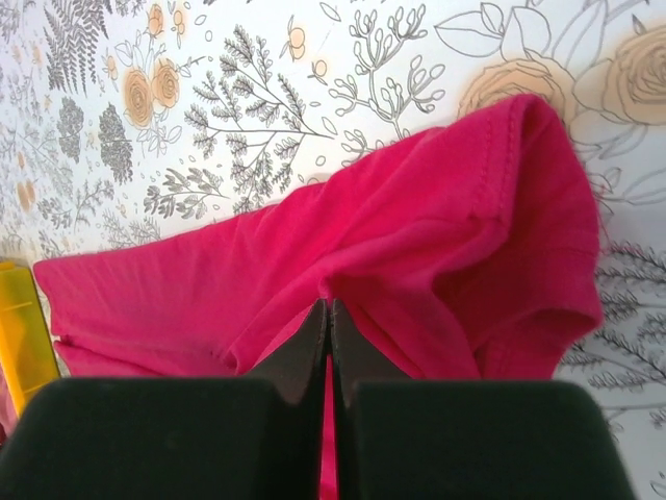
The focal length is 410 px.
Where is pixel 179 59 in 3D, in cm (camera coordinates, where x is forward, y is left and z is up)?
(25.0, 9.5, 12.0)

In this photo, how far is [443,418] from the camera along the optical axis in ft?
0.10

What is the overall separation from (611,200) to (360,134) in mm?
99

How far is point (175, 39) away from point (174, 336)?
0.709 ft

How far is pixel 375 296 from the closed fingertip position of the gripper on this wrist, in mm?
22

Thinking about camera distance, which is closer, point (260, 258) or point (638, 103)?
point (638, 103)

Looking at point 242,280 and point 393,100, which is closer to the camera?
point 393,100

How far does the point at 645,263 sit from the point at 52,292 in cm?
59.7

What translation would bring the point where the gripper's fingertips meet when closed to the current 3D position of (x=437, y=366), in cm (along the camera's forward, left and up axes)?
(0.2, -4.0, -2.2)

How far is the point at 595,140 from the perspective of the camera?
126 mm

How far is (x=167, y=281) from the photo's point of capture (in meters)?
0.32

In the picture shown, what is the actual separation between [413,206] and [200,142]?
0.16 metres

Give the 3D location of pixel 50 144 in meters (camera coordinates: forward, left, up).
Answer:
(0.423, 0.296, 0.115)

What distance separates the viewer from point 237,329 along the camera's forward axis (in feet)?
0.86

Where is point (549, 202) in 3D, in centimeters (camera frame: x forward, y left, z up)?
(13.0, -6.9, 1.7)

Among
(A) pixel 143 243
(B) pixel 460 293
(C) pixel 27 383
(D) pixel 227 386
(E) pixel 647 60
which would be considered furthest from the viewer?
(C) pixel 27 383

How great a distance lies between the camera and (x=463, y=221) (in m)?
0.13

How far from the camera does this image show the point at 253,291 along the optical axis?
0.24m

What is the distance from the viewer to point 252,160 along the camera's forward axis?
0.753 ft

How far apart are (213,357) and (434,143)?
225 mm

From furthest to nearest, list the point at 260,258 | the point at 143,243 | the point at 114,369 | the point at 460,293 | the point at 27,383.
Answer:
the point at 27,383 → the point at 114,369 → the point at 143,243 → the point at 260,258 → the point at 460,293

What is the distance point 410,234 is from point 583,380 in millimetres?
81

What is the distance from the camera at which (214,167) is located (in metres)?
0.25

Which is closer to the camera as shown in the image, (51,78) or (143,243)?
(143,243)

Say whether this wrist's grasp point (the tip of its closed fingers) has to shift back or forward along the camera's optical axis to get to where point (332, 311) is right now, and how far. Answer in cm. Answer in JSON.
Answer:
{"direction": "back", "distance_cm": 2.0}

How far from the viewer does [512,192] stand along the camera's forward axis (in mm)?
124

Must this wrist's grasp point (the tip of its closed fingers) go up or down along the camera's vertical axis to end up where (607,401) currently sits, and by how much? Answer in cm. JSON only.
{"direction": "down", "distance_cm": 3.2}
